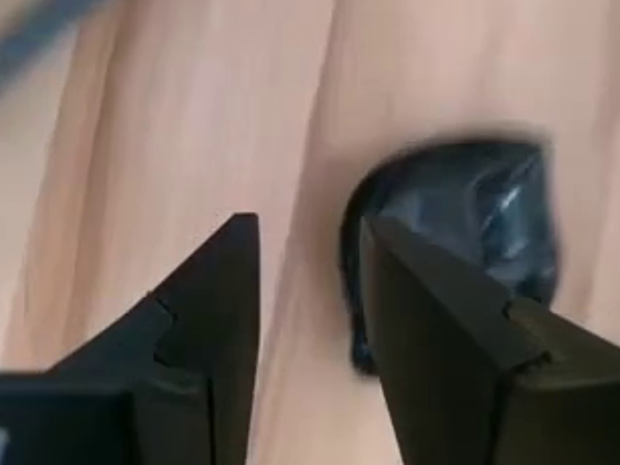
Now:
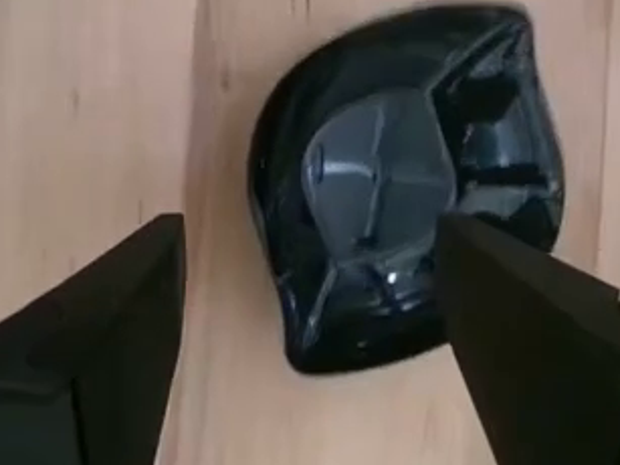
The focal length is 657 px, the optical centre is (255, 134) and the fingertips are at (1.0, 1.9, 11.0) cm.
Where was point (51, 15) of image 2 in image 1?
[214, 109]
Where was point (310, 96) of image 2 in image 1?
[388, 191]
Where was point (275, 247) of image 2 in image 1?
[351, 283]
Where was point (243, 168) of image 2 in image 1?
[335, 233]
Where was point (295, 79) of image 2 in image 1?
[377, 181]
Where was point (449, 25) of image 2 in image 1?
[484, 152]
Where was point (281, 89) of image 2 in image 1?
[365, 185]
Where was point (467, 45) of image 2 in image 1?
[499, 166]
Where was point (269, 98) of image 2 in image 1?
[359, 187]
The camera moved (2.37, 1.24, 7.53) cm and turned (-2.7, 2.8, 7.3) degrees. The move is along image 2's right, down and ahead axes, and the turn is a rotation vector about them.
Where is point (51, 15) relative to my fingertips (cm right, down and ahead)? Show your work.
Match in image 1: (214, 109)
Lens distortion: small
With the camera's turn undone = (214, 109) rotated by (2.7, -2.8, -7.3) degrees = (177, 85)
Shift in x = 177 − 51 = 126 px
Pixels from centre = 177 − 255 = -78 px
Depth = (focal length × move right − pixels from centre × move ahead) / shift = (657 × 2.37 − (-78) × 7.53) / 126 = (1557.09 − (-587.34)) / 126 = 2144.43 / 126 = 17.0 cm
Right of the camera = (x − centre x) × depth / focal length = (51 − 255) × 17.0 / 657 = -5.3 cm
Down from the camera = (y − centre y) × depth / focal length = (15 − 134) × 17.0 / 657 = -3.1 cm
Offset = (right, down, depth) − fingertips = (-5.3, -3.1, 17.0) − (1.0, 1.9, 11.0) = (-6.3, -5.0, 6.0) cm
Between the fingers? no
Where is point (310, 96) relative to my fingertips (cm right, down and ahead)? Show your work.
Match in image 1: (388, 191)
Lens distortion: small
With the camera's turn undone = (388, 191) rotated by (2.7, -2.8, -7.3) degrees = (359, 145)
Shift in x = 359 − 310 = 49 px
Pixels from centre = 359 − 255 = 104 px
Depth = (focal length × move right − pixels from centre × move ahead) / shift = (657 × 2.37 − 104 × 7.53) / 49 = (1557.09 − 783.12) / 49 = 773.97 / 49 = 15.8 cm
Right of the camera = (x − centre x) × depth / focal length = (310 − 255) × 15.8 / 657 = 1.3 cm
Down from the camera = (y − centre y) × depth / focal length = (96 − 134) × 15.8 / 657 = -0.9 cm
Offset = (right, down, depth) − fingertips = (1.3, -0.9, 15.8) − (1.0, 1.9, 11.0) = (0.3, -2.8, 4.8) cm
Between the fingers? no
